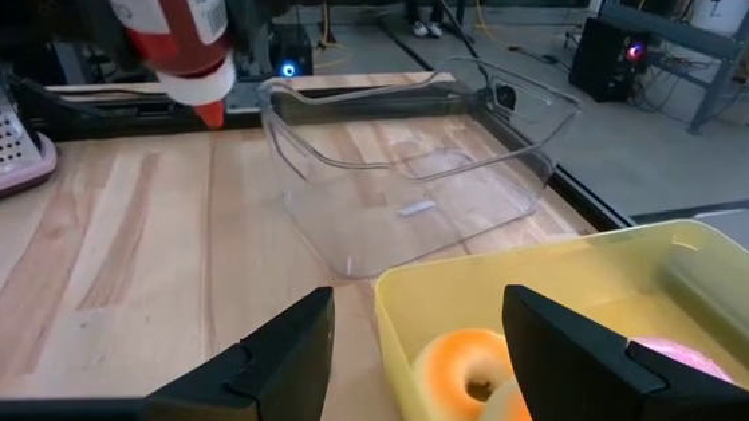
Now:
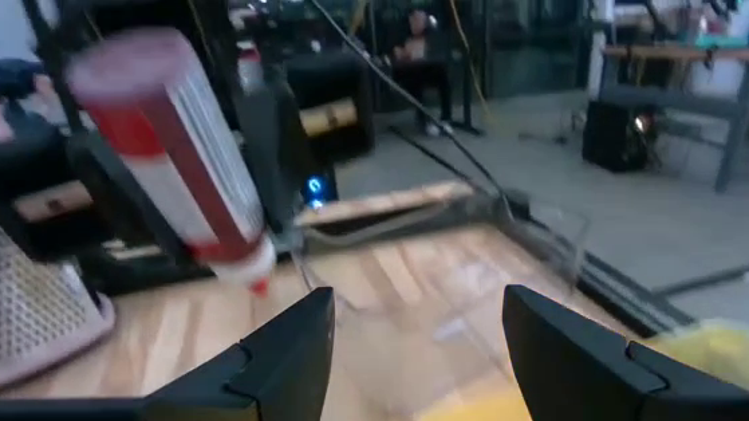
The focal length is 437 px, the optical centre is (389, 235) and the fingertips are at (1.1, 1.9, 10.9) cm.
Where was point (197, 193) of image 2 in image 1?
out of view
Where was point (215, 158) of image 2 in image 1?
out of view
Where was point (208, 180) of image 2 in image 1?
out of view
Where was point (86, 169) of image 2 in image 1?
out of view
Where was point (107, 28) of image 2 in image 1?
out of view
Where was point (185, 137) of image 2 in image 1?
out of view
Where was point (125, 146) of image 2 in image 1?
out of view
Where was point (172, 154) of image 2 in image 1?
out of view
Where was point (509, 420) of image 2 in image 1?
[468, 284]
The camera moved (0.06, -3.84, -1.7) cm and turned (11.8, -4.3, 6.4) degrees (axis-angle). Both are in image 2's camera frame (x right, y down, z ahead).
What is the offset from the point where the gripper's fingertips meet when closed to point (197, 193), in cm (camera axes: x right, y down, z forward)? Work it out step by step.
Same point in image 1: out of view, so can't triangulate
Estimated depth ≈ 13.9 cm
Right of the camera = (x − centre x) × depth ÷ focal length = (197 − 389) × 13.9 ÷ 437 = -6.1 cm
Down from the camera = (y − centre y) × depth ÷ focal length = (193 − 235) × 13.9 ÷ 437 = -1.3 cm
Offset = (right, down, depth) − fingertips = (-6.1, -1.3, 13.9) − (1.1, 1.9, 10.9) = (-7.2, -3.2, 3.0) cm
Would closing now pinch that exact spot? no
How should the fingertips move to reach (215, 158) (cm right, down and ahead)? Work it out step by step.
Same point in image 1: out of view, so can't triangulate
Estimated depth ≈ 13.7 cm
Right of the camera = (x − centre x) × depth ÷ focal length = (215 − 389) × 13.7 ÷ 437 = -5.5 cm
Down from the camera = (y − centre y) × depth ÷ focal length = (158 − 235) × 13.7 ÷ 437 = -2.4 cm
Offset = (right, down, depth) − fingertips = (-5.5, -2.4, 13.7) − (1.1, 1.9, 10.9) = (-6.6, -4.3, 2.8) cm
Would closing now pinch that exact spot? no
